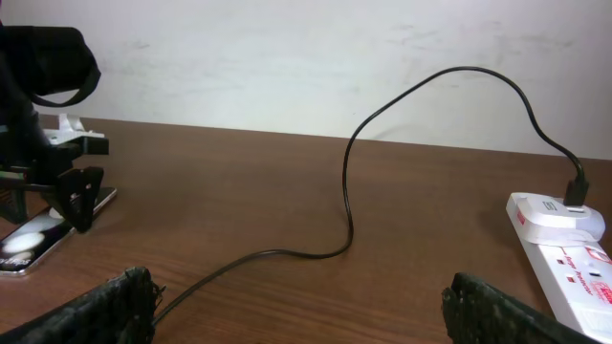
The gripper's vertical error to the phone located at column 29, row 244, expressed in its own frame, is 157 mm down.
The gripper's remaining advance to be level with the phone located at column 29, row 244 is 218 mm.
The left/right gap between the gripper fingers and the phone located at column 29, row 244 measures 323 mm left.
